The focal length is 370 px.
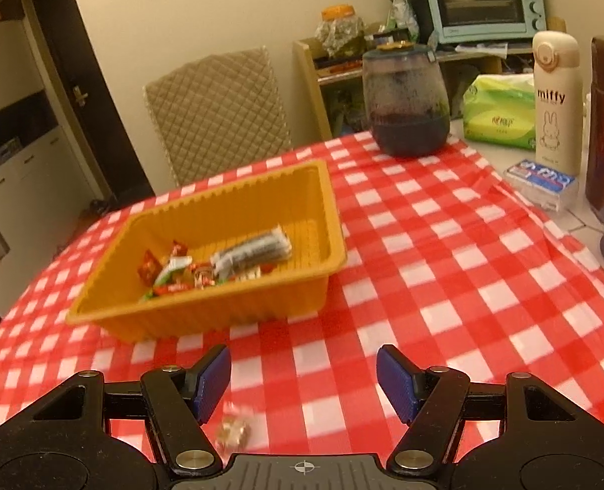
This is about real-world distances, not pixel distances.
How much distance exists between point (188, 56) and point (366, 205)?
1123 mm

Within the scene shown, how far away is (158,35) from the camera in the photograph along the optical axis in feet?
3.801

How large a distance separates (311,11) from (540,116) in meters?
1.071

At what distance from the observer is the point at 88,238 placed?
2.044 ft

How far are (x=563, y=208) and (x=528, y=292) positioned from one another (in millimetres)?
142

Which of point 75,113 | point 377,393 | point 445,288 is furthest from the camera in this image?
point 75,113

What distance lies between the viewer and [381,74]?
1.551 ft

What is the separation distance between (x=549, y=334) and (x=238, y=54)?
113.5 cm

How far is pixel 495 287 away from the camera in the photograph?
288mm

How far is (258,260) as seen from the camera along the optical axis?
0.389 m

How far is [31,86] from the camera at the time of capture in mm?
2203

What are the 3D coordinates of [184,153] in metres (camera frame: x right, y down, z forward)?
(-0.387, -0.304, 1.171)

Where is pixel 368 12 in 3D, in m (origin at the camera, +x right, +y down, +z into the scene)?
(0.241, -0.858, 1.169)

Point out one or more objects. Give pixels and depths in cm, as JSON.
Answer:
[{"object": "orange tray", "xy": [215, 311], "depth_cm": 31.0}, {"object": "white bottle marked miffy", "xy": [554, 101], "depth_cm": 34.6}]

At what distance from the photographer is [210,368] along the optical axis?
10.2 centimetres

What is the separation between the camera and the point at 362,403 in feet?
0.789

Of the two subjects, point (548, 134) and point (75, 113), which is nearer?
point (548, 134)

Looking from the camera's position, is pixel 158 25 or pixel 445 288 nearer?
pixel 445 288
